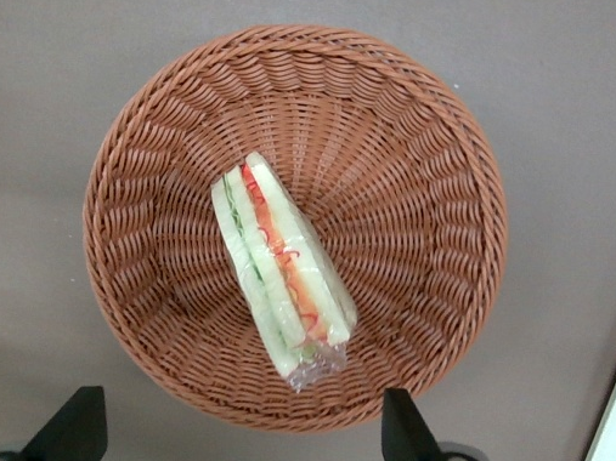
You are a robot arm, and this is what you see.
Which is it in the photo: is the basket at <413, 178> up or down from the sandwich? up
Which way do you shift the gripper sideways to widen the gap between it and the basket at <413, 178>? left
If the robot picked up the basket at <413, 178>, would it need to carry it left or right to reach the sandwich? left
